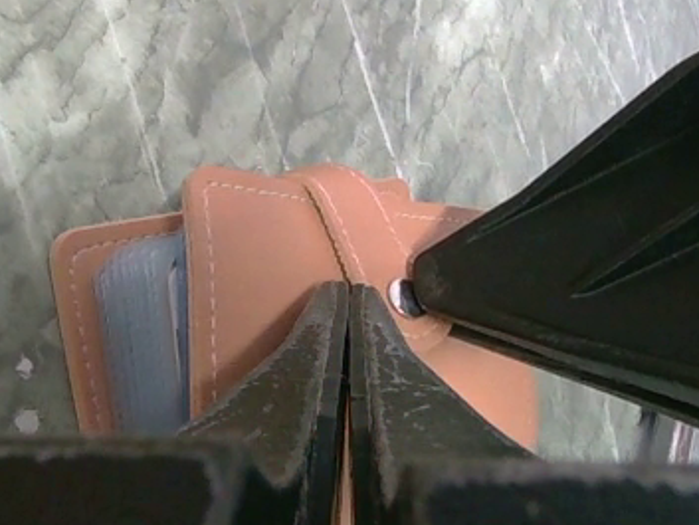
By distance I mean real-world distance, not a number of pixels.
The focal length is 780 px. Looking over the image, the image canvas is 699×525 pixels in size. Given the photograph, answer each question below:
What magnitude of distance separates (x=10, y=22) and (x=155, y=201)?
4.1cm

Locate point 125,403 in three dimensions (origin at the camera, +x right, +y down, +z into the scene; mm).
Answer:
(-39, 24, 136)

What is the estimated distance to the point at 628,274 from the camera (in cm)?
13.6

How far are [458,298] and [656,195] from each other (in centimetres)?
4.2

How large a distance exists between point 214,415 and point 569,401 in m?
0.208

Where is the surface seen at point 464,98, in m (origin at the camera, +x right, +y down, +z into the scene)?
(0.037, -0.052, 0.244)

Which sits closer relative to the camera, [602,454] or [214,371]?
[214,371]

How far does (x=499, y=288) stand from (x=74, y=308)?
0.078 m

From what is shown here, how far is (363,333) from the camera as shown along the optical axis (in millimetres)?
116

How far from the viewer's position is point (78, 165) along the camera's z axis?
0.457ft

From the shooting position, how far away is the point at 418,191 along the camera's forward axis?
0.719 feet

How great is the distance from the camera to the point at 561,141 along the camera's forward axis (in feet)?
0.968

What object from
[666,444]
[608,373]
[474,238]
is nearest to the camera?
[608,373]

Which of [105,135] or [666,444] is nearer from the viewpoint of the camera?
[105,135]

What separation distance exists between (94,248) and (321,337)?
4.8cm

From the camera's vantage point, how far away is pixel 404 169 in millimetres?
215

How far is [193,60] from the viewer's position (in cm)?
16.2

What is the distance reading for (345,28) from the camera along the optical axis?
0.203 meters

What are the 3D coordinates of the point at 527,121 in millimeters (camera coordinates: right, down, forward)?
(64, -51, 275)

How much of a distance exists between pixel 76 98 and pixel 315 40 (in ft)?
0.236

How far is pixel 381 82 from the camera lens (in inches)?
8.32

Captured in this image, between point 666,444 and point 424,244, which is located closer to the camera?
point 424,244

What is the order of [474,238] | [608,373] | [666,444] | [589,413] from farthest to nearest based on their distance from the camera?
[666,444], [589,413], [474,238], [608,373]
